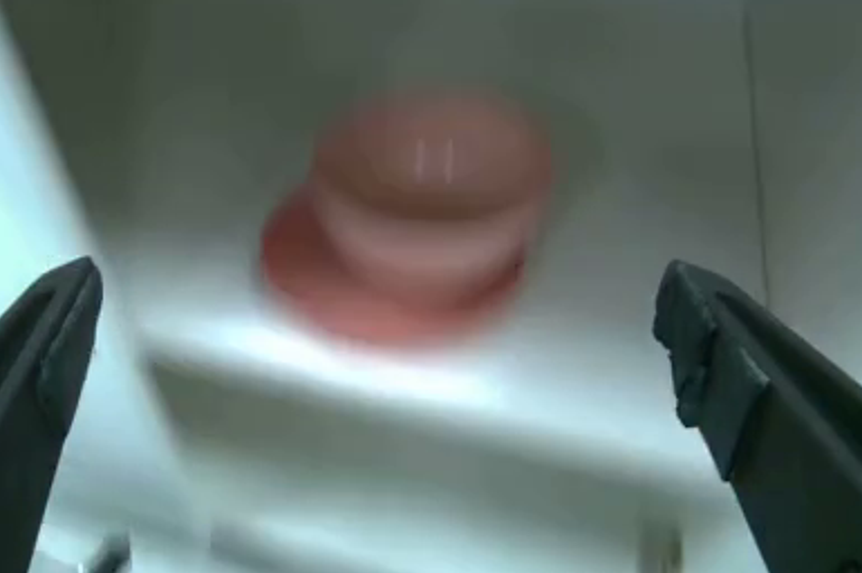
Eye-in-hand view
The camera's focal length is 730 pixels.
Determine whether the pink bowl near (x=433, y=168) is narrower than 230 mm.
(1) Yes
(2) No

1

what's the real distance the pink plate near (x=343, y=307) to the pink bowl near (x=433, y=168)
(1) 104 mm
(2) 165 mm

1

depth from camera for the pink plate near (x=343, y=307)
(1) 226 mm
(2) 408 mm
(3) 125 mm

2

